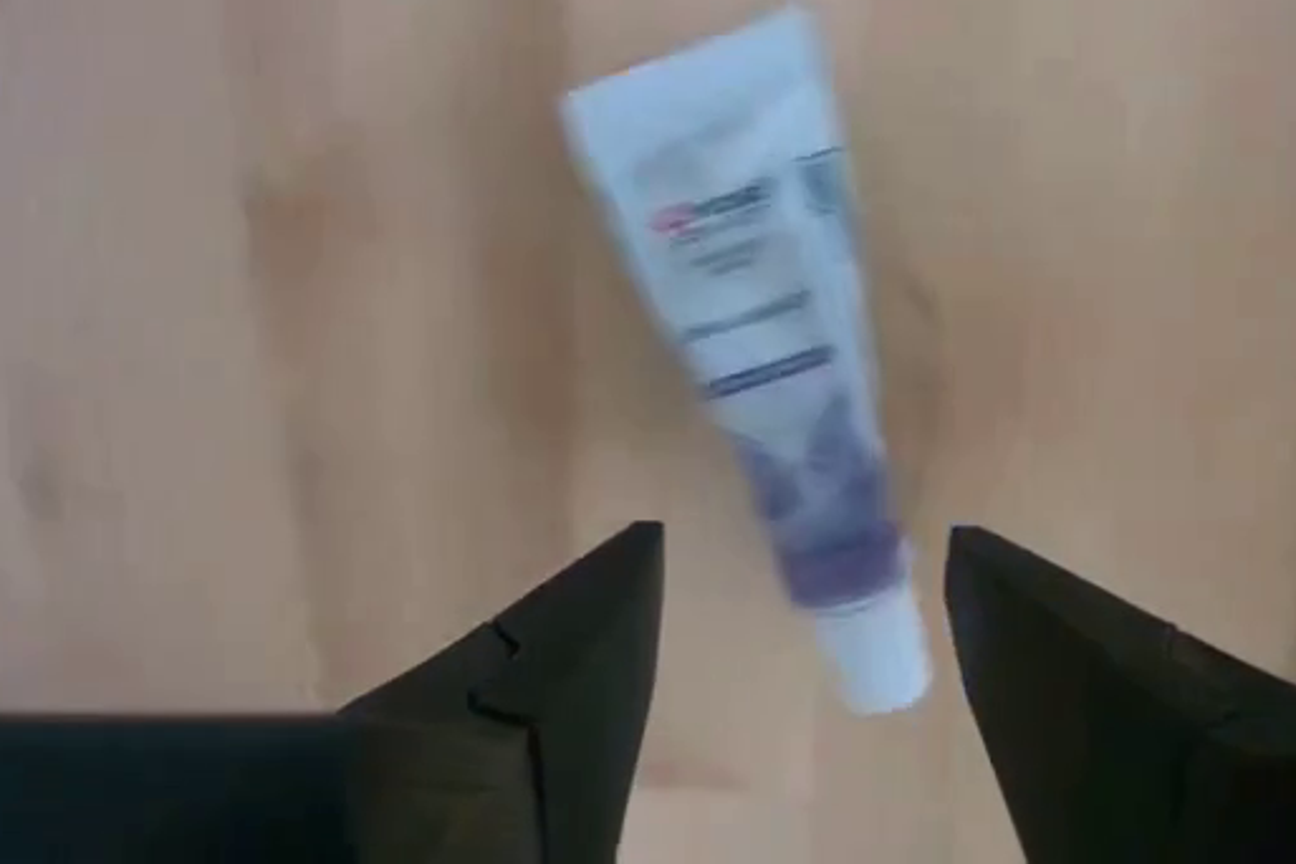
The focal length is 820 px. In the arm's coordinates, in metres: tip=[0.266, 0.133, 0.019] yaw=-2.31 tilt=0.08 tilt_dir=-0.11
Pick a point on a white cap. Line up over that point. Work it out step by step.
White cap: pixel (870, 632)
Spot straight below the gripper: (821, 524)
Offset right in the image ≈ 0.008 m
Offset up in the image ≈ -0.017 m
Image right, in the arm's axes = (cos(yaw), sin(yaw)) = (cos(-2.31), sin(-2.31)) = (-0.674, -0.739)
Image up, in the arm's axes = (-sin(yaw), cos(yaw)) = (0.739, -0.674)
Move = offset right · image right + offset up · image up = 0.008 · (-0.674, -0.739) + (-0.017) · (0.739, -0.674) = (-0.018, 0.006) m
Target = tip + move = (0.266, 0.133) + (-0.018, 0.006) = (0.248, 0.139) m
Length of the move = √((-0.018)² + 0.006²) = 0.019 m
Lined up before the move (within 0.02 m)? 0.019 < 0.02, so yes
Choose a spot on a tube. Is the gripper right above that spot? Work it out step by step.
Tube: pixel (703, 132)
Spot straight below the gripper: (821, 524)
Offset right in the image ≈ -0.017 m
Offset up in the image ≈ 0.055 m
Image right, in the arm's axes = (cos(yaw), sin(yaw)) = (cos(-2.31), sin(-2.31)) = (-0.674, -0.739)
Image up, in the arm's axes = (-sin(yaw), cos(yaw)) = (0.739, -0.674)
Move = offset right · image right + offset up · image up = -0.017 · (-0.674, -0.739) + 0.055 · (0.739, -0.674) = (0.052, -0.025) m
Target = tip + move = (0.266, 0.133) + (0.052, -0.025) = (0.318, 0.108) m
Length of the move = √(0.052² + (-0.025)²) = 0.058 m
Lined up (within 0.02 m)? 0.058 ≥ 0.02, so no
